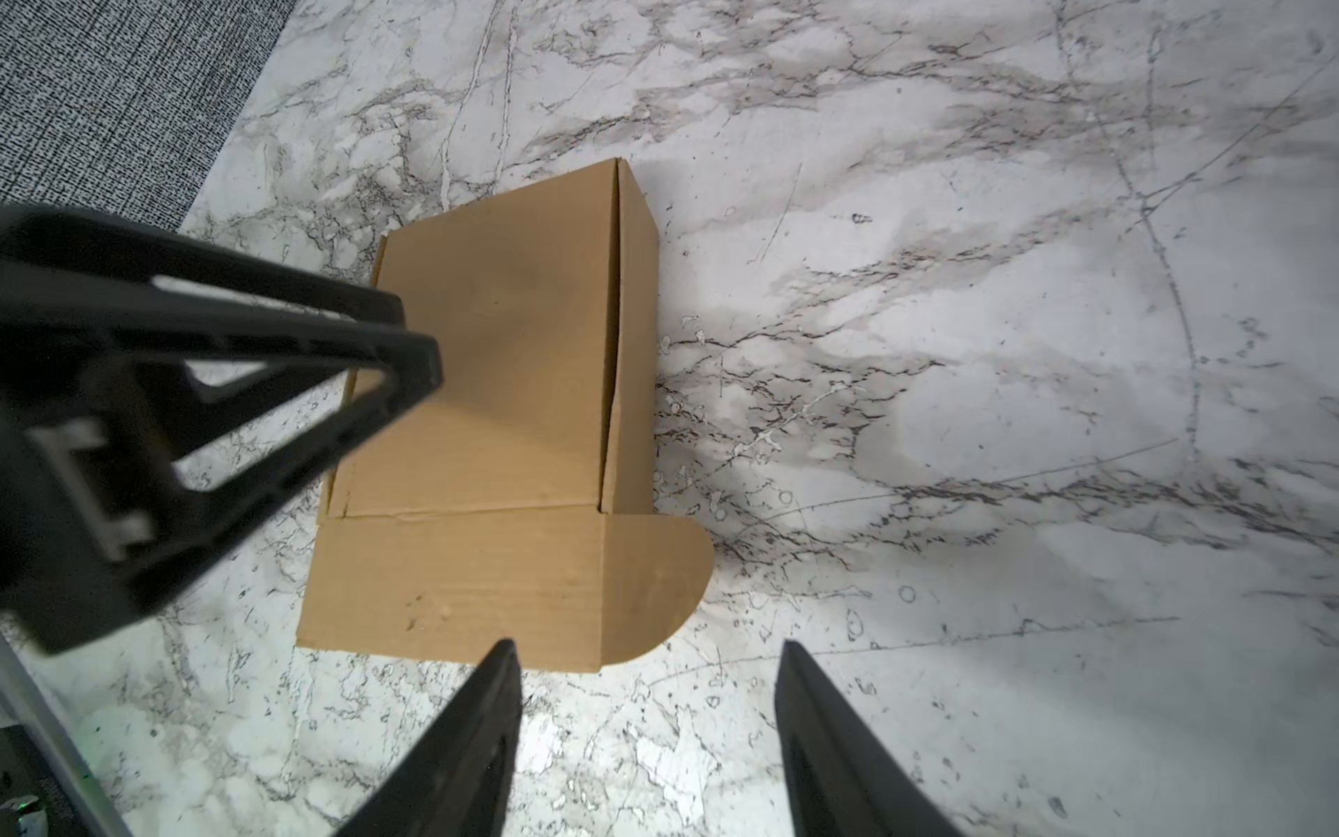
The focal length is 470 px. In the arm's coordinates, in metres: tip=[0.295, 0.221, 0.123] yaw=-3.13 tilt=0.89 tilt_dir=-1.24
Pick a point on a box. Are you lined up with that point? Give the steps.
Box: pixel (490, 530)
Going straight down, the gripper lands at: (745, 628)
Gap right in the image ~ -0.085 m
Gap up in the image ~ 0.035 m
Image right, in the arm's axes = (cos(yaw), sin(yaw)) = (cos(-3.13), sin(-3.13)) = (-1.000, -0.012)
Image up, in the arm's axes = (-sin(yaw), cos(yaw)) = (0.012, -1.000)
Move = gap right * image right + gap up * image up = -0.085 * (-1.000, -0.012) + 0.035 * (0.012, -1.000) = (0.085, -0.034) m
Goal = tip + move = (0.295, 0.221) + (0.085, -0.034) = (0.380, 0.187) m
Distance to move = sqrt(0.085**2 + (-0.034)**2) = 0.092 m
Lined up (within 0.02 m)? 0.092 >= 0.02, so no
